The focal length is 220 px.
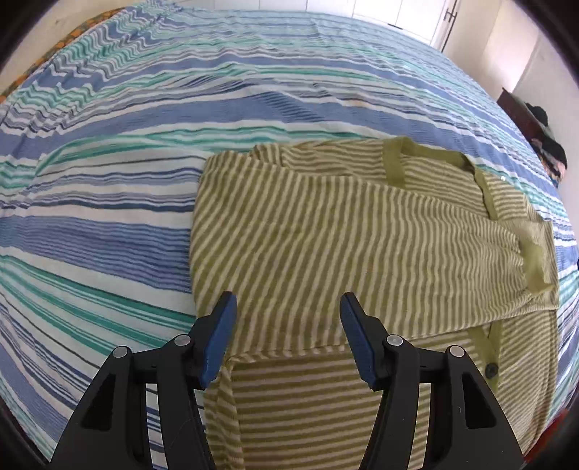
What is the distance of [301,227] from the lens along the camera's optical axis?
0.168 meters

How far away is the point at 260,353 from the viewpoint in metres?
0.123

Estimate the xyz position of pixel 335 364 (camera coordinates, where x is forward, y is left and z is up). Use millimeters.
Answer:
(123, -31, -80)

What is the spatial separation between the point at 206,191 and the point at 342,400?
184 millimetres

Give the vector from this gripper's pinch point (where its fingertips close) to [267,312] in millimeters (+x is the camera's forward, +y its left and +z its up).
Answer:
(5, 12, -11)

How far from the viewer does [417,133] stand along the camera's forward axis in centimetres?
24.1

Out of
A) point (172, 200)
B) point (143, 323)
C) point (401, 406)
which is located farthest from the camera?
point (172, 200)

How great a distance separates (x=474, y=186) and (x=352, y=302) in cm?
25.3

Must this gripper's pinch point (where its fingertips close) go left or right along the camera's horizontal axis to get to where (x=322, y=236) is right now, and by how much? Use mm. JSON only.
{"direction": "right", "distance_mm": 27}

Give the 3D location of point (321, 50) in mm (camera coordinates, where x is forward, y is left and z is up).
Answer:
(367, -78, 425)

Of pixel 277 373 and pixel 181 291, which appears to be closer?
pixel 277 373

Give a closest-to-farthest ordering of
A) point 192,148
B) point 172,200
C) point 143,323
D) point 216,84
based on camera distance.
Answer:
point 143,323 < point 172,200 < point 192,148 < point 216,84

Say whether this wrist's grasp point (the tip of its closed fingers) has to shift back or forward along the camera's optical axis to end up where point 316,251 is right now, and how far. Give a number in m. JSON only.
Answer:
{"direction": "forward", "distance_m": 0.030}

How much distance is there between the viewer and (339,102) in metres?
0.253

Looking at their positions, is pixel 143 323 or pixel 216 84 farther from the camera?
pixel 216 84

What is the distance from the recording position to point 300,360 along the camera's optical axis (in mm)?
123

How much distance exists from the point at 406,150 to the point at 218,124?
213mm

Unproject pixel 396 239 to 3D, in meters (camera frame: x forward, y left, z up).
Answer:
(0.168, -0.090, 0.000)

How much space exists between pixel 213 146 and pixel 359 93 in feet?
0.767

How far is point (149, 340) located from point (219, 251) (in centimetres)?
8.3

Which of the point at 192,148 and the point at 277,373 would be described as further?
the point at 192,148

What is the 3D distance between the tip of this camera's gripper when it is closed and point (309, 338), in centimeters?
3.1

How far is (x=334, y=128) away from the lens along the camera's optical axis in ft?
0.746

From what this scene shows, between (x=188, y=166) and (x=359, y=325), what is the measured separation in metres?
0.193

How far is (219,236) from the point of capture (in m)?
0.155

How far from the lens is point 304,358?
0.408 ft

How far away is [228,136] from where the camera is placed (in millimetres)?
213
